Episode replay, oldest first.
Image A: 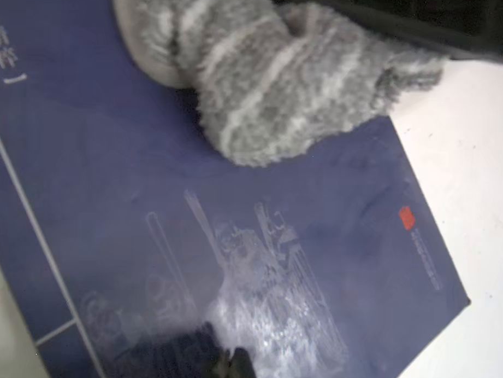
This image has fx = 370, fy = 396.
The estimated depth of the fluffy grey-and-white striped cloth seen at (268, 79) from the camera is 9.2 cm.
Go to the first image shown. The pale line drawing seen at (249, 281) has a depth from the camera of 11.5 cm.
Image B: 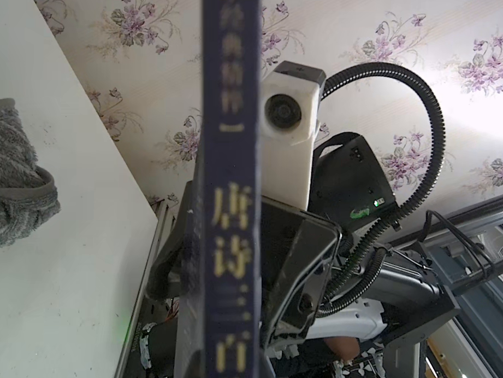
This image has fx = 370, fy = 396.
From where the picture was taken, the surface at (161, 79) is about 68.2 cm away.
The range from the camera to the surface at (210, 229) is 5.8 cm.
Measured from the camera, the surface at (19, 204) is 29.7 cm away.
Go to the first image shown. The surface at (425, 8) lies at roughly 8.5 cm from the camera.
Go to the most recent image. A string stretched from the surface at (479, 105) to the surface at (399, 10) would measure 25.4 cm.
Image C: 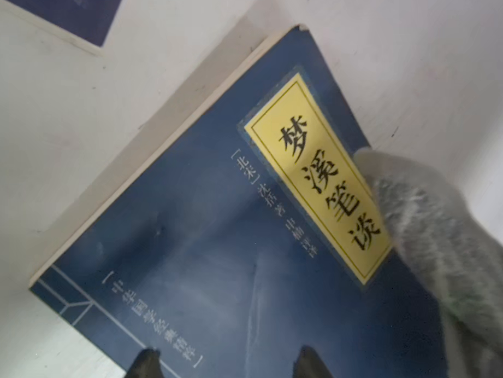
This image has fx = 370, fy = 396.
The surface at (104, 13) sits 12.1 cm from the camera.
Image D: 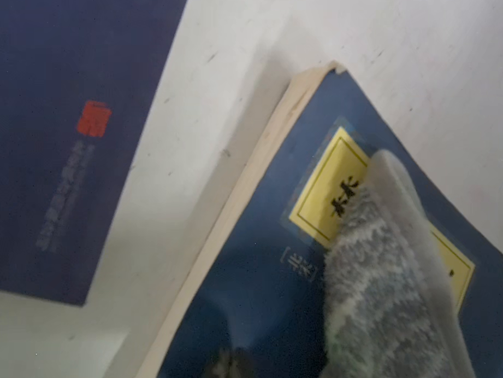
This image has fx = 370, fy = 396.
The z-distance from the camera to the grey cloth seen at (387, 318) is 11.9 cm.
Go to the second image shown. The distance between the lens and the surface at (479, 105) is 75.2 cm.
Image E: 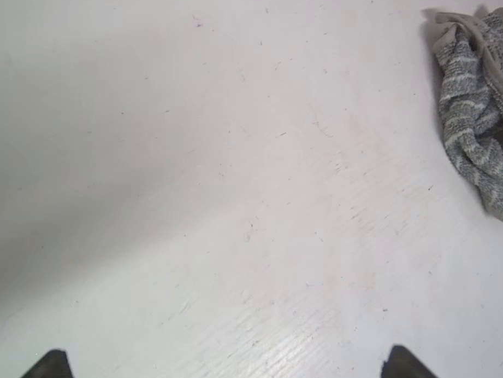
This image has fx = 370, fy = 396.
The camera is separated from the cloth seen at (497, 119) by 29.2 cm.
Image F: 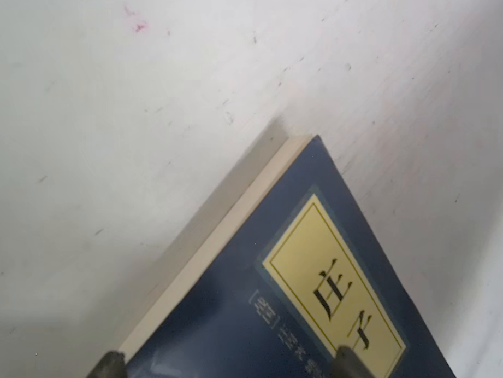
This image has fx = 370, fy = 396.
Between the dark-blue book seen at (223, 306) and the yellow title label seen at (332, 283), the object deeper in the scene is the yellow title label.
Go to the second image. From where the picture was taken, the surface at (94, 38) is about 64.0 cm away.
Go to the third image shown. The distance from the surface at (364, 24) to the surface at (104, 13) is 12.2 cm.
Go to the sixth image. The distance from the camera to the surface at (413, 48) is 17.6 cm.
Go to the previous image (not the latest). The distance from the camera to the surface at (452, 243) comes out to 28.8 cm.
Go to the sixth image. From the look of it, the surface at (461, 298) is 23.1 cm from the camera.
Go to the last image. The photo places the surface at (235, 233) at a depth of 11.2 cm.
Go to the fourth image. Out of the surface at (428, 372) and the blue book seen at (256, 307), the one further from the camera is the surface at (428, 372).
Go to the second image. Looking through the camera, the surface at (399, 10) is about 66.2 cm away.
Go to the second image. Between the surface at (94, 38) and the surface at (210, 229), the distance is 70.0 cm.
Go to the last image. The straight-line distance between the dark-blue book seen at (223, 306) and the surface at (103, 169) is 5.0 cm.
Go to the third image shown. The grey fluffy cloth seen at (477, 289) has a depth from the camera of 14.9 cm.
